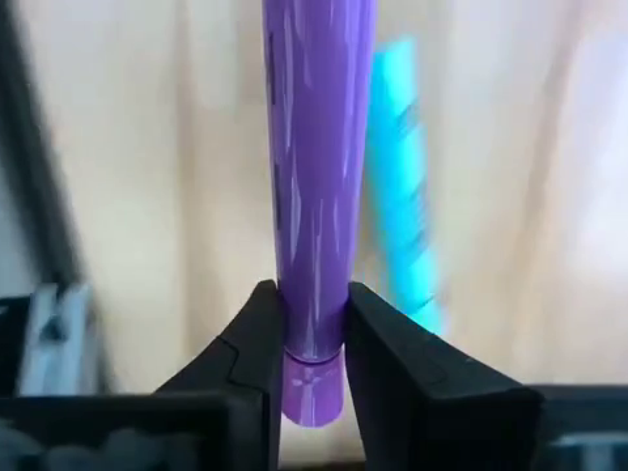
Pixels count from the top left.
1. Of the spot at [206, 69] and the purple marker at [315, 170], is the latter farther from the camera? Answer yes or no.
no
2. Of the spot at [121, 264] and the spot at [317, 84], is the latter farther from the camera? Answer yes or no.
no
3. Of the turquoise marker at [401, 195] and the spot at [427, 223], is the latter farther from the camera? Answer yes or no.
yes
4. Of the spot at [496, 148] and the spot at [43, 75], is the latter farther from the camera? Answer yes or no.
no
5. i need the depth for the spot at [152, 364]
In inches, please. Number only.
6.8
